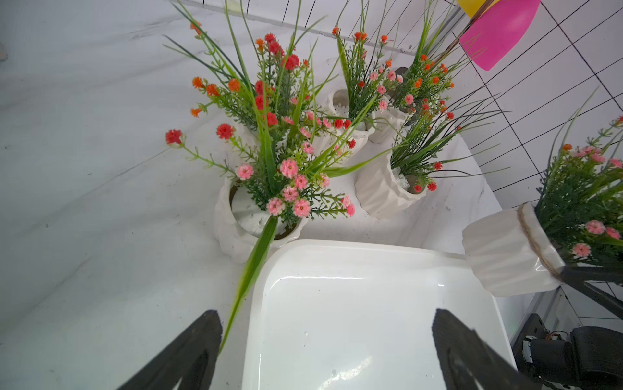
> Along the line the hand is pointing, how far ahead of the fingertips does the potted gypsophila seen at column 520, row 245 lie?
12.4 centimeters
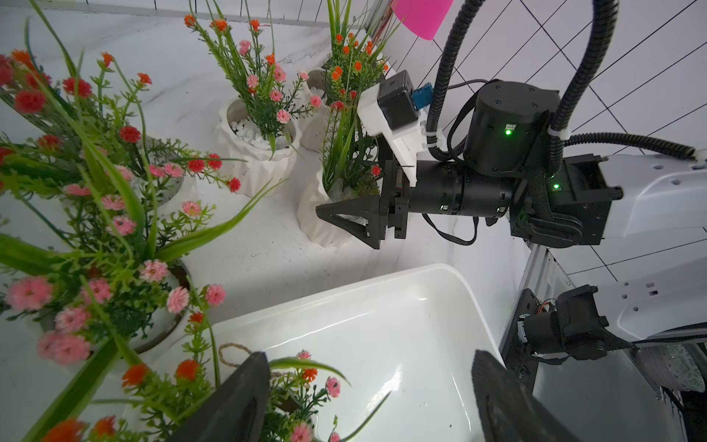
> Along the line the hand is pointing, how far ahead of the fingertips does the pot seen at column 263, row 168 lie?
20.5 centimeters
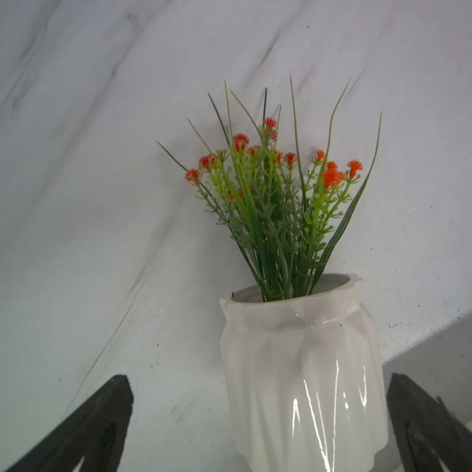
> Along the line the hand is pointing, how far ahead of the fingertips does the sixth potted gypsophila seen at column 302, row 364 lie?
2.2 centimeters
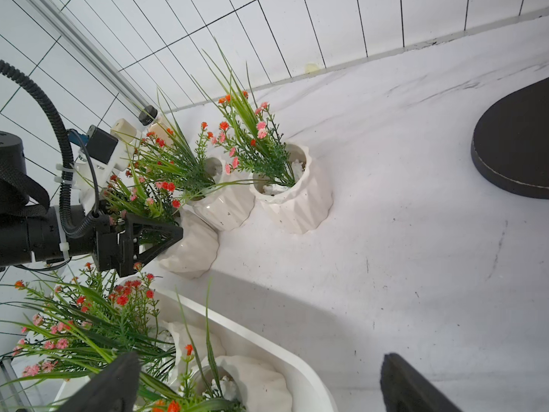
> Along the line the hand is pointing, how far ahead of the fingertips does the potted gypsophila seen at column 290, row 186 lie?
22.6 centimeters
